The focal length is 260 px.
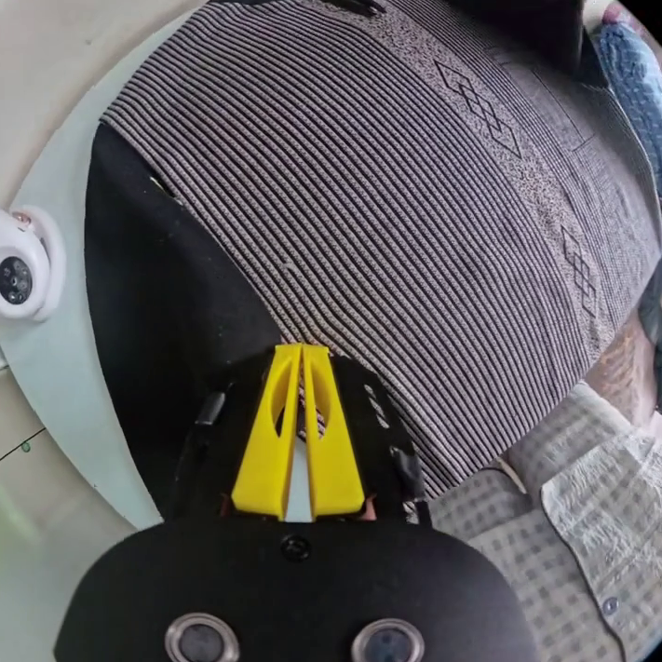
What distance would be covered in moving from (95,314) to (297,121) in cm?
22.4

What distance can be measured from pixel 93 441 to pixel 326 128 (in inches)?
15.16

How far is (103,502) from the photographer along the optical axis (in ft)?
0.766

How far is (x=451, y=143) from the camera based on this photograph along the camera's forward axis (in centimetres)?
15.6

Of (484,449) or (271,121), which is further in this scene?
(484,449)

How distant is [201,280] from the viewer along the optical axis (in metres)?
0.143

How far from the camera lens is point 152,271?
0.148 metres

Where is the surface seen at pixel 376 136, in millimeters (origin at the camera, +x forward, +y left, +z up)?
(153, -34, 135)

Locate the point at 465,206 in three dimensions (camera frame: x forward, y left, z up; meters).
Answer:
(0.166, -0.099, 0.091)

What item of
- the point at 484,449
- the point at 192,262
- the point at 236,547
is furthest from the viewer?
the point at 484,449

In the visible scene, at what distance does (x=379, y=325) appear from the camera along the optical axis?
0.182 meters

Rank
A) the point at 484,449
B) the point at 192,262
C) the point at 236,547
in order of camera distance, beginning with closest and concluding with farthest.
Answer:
the point at 236,547 → the point at 192,262 → the point at 484,449

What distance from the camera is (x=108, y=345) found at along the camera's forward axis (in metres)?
0.174

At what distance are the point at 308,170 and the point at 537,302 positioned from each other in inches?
8.22

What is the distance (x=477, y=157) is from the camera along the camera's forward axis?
6.23 inches

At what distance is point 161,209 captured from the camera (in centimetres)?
13.0

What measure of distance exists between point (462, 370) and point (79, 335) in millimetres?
345

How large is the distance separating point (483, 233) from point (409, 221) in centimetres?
6.1

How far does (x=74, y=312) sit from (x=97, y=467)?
0.670ft

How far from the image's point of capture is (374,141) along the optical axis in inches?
6.05

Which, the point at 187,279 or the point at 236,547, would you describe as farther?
the point at 187,279

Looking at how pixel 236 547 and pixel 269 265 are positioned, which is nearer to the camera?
pixel 236 547

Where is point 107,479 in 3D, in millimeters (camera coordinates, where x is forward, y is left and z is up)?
(219, 282, -188)
